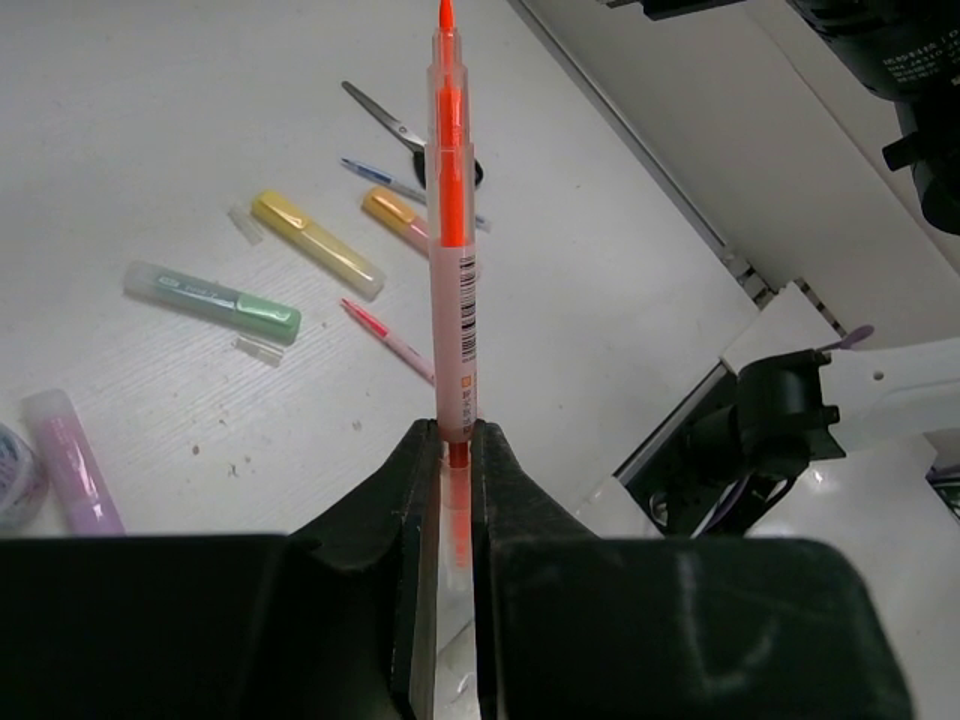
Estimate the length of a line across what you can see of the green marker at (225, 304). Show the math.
Physical size ≈ 11.9 cm
Endpoints: (127, 273), (297, 328)
Size in pixels = sqrt((297 - 127)^2 + (328 - 273)^2) = 179 px
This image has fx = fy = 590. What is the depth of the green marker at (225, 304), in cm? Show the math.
Distance from the camera = focal length * physical size / size in pixels = 590 * 11.9 / 179 = 39.2 cm
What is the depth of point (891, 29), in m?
0.17
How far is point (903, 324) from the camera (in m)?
0.67
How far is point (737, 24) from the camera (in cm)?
62.7
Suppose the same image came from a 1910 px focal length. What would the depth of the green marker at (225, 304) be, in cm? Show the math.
Distance from the camera = focal length * physical size / size in pixels = 1910 * 11.9 / 179 = 127.0 cm
